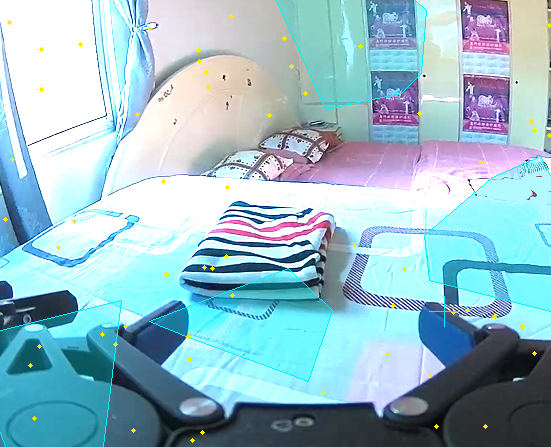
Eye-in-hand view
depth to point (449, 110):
2.53 m
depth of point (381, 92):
2.72 m
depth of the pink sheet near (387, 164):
1.97 m
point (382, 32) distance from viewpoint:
2.49 m
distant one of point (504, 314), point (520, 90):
Point (520, 90)
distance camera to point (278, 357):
0.42 m
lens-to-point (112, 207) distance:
0.94 m
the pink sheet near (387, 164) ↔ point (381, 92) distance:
1.07 m
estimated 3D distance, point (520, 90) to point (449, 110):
0.64 m
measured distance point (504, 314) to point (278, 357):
0.32 m
